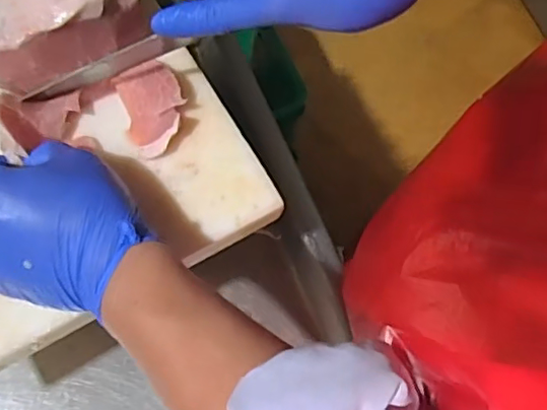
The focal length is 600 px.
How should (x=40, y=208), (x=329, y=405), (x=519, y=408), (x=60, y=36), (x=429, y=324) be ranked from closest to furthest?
(x=519, y=408) → (x=329, y=405) → (x=429, y=324) → (x=40, y=208) → (x=60, y=36)

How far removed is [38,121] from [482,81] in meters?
1.44

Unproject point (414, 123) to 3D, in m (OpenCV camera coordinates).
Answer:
(0.381, -0.221, 1.599)

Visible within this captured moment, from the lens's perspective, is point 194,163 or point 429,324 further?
point 194,163

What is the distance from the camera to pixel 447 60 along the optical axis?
5.240 feet

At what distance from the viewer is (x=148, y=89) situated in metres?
0.42

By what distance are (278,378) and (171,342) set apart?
6.3 centimetres

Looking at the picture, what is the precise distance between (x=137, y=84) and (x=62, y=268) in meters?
0.15

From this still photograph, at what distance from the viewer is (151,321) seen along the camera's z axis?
30.7cm

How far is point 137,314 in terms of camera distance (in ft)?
1.03

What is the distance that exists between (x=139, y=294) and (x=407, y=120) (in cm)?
138.0

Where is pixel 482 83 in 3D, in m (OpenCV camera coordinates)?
(0.573, -0.333, 1.612)

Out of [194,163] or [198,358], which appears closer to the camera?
[198,358]

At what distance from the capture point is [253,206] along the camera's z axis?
1.325ft

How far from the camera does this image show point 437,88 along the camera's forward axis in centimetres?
160.0

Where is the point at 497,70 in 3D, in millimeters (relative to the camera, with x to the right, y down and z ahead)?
(618, -371, 1618)

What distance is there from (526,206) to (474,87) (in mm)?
1461

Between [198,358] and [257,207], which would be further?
[257,207]

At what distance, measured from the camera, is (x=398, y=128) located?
159.3 cm

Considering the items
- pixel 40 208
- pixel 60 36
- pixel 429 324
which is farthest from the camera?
pixel 60 36

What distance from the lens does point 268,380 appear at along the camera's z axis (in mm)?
263

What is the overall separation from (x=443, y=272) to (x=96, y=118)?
10.62 inches

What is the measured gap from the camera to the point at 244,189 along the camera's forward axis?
40.8 cm
